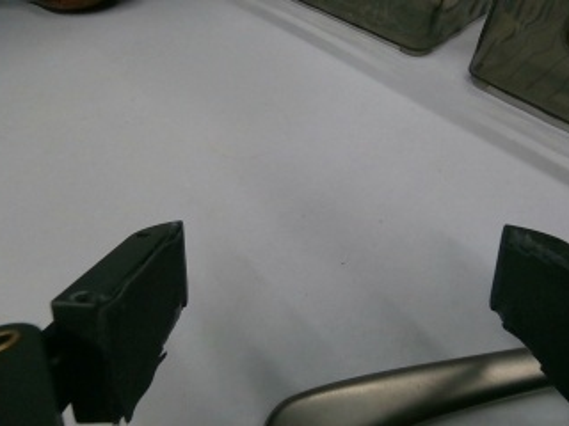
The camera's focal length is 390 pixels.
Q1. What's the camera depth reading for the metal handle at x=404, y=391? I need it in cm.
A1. 10.3 cm.

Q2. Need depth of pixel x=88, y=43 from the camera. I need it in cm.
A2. 23.8 cm.

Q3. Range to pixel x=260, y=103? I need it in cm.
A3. 19.0 cm.

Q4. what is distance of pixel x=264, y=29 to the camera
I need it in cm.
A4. 23.4 cm.

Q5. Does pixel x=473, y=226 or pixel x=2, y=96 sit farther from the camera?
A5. Pixel x=2, y=96.

